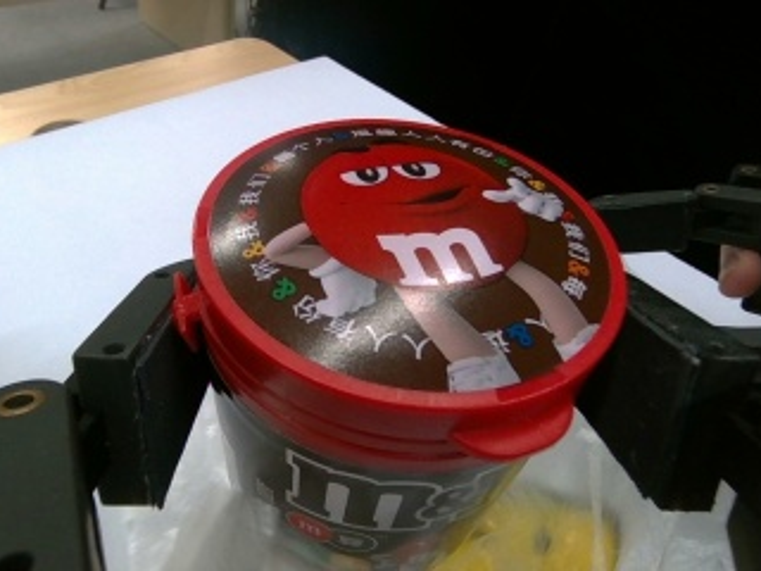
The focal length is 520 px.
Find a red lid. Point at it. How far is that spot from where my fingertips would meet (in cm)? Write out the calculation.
Where the fingertips would meet: at (377, 315), depth ~ 11.2 cm
Red lid: at (410, 260), depth ~ 7.8 cm
Forward = object depth - fingertip depth = 7.8 - 11.2 = -3.4 cm
Right of the fingertips ~ 0.2 cm
Down from the fingertips ~ -1.0 cm
Total distance = sqrt(forward**2 + right**2 + down**2) = sqrt((-3.4)**2 + 0.2**2 + (-1.0)**2) = 3.5 cm
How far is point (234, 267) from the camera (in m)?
0.076
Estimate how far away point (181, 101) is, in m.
0.413
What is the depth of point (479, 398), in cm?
6.3
